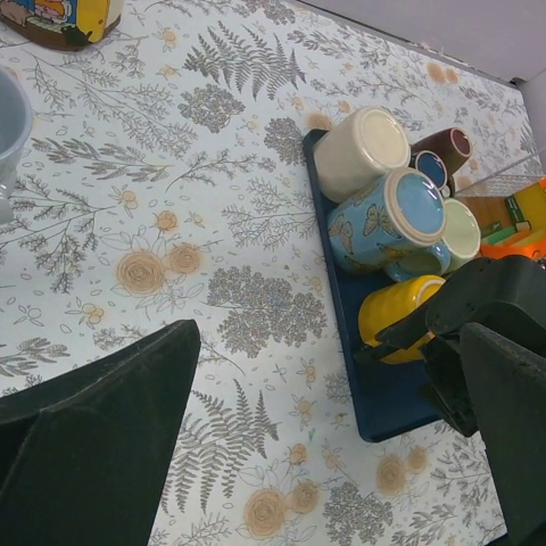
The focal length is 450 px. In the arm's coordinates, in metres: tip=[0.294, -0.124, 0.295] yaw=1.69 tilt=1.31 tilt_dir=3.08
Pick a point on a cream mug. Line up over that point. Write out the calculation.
Cream mug: pixel (3, 107)
Where the gripper would land: (139, 400)
Error right in the picture ~ -0.131 m
Error up in the picture ~ 0.172 m
Picture right, in the arm's axes = (cos(yaw), sin(yaw)) = (cos(1.69), sin(1.69)) = (-0.119, 0.993)
Picture up, in the arm's axes = (-sin(yaw), cos(yaw)) = (-0.993, -0.119)
Move = error right * picture right + error up * picture up = -0.131 * (-0.119, 0.993) + 0.172 * (-0.993, -0.119) = (-0.155, -0.151) m
New position = tip + move = (0.294, -0.124) + (-0.155, -0.151) = (0.139, -0.275) m
Distance to move = sqrt((-0.155)**2 + (-0.151)**2) = 0.216 m
Lined up before moving (within 0.02 m)? 0.216 >= 0.02, so no
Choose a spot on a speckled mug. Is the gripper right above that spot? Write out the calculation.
Speckled mug: pixel (393, 218)
Where the gripper would land: (139, 400)
Error right in the picture ~ 0.174 m
Error up in the picture ~ 0.166 m
Picture right, in the arm's axes = (cos(yaw), sin(yaw)) = (cos(1.69), sin(1.69)) = (-0.119, 0.993)
Picture up, in the arm's axes = (-sin(yaw), cos(yaw)) = (-0.993, -0.119)
Move = error right * picture right + error up * picture up = 0.174 * (-0.119, 0.993) + 0.166 * (-0.993, -0.119) = (-0.186, 0.153) m
New position = tip + move = (0.294, -0.124) + (-0.186, 0.153) = (0.108, 0.029) m
Distance to move = sqrt((-0.186)**2 + 0.153**2) = 0.241 m
Lined up (within 0.02 m)? 0.241 >= 0.02, so no
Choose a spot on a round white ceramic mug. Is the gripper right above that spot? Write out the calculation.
Round white ceramic mug: pixel (367, 145)
Where the gripper would land: (139, 400)
Error right in the picture ~ 0.162 m
Error up in the picture ~ 0.258 m
Picture right, in the arm's axes = (cos(yaw), sin(yaw)) = (cos(1.69), sin(1.69)) = (-0.119, 0.993)
Picture up, in the arm's axes = (-sin(yaw), cos(yaw)) = (-0.993, -0.119)
Move = error right * picture right + error up * picture up = 0.162 * (-0.119, 0.993) + 0.258 * (-0.993, -0.119) = (-0.275, 0.130) m
New position = tip + move = (0.294, -0.124) + (-0.275, 0.130) = (0.019, 0.006) m
Distance to move = sqrt((-0.275)**2 + 0.130**2) = 0.304 m
Lined up (within 0.02 m)? 0.304 >= 0.02, so no
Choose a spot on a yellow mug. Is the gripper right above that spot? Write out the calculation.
Yellow mug: pixel (390, 304)
Where the gripper would land: (139, 400)
Error right in the picture ~ 0.219 m
Error up in the picture ~ 0.107 m
Picture right, in the arm's axes = (cos(yaw), sin(yaw)) = (cos(1.69), sin(1.69)) = (-0.119, 0.993)
Picture up, in the arm's axes = (-sin(yaw), cos(yaw)) = (-0.993, -0.119)
Move = error right * picture right + error up * picture up = 0.219 * (-0.119, 0.993) + 0.107 * (-0.993, -0.119) = (-0.132, 0.205) m
New position = tip + move = (0.294, -0.124) + (-0.132, 0.205) = (0.162, 0.081) m
Distance to move = sqrt((-0.132)**2 + 0.205**2) = 0.244 m
Lined up (within 0.02 m)? 0.244 >= 0.02, so no
